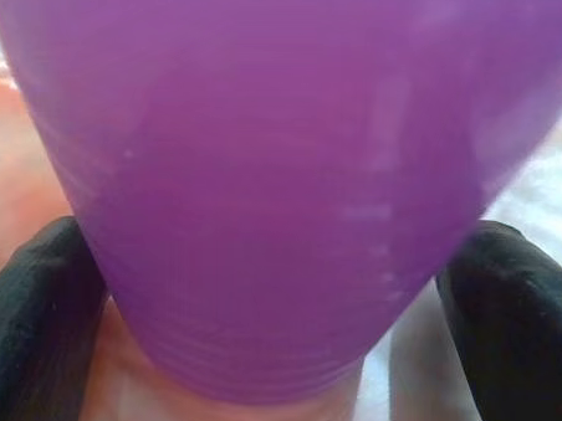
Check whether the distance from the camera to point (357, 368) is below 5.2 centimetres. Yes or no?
no
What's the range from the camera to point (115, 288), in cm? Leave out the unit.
8.2
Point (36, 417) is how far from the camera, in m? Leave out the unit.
0.060
